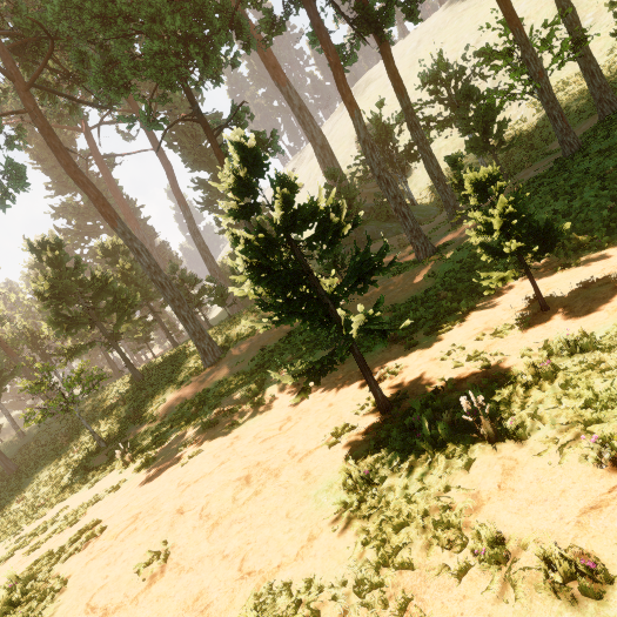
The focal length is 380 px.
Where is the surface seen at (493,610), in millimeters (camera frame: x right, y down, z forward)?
(1727, 2824, 3344)

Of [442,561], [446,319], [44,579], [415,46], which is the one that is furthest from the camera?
[415,46]

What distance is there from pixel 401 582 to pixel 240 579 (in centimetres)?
265

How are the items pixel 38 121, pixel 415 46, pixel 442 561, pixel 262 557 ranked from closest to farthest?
pixel 442 561 < pixel 262 557 < pixel 38 121 < pixel 415 46

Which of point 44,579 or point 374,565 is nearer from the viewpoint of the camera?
point 374,565

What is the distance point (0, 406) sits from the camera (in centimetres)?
3300

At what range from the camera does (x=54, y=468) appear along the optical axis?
2174 cm

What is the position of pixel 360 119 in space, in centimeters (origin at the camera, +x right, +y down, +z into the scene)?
(250, -893, 1792)

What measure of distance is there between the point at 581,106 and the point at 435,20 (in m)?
59.9

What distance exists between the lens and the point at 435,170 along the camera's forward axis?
20.9 metres

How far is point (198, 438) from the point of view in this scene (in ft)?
41.4

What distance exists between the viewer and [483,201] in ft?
27.9

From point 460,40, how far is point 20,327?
62341 mm

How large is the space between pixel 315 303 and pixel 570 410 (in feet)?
17.4

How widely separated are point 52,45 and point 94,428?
20.3m

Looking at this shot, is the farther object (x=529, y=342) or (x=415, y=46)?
(x=415, y=46)

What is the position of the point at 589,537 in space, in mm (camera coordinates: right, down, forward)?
(2692, 2197, 3389)

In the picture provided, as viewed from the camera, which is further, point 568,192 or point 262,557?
point 568,192

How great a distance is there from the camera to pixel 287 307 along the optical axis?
697 centimetres

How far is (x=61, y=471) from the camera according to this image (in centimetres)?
2074

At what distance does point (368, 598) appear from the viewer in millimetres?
4093

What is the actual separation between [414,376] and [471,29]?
5949cm

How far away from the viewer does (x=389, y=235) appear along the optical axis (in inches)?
1152
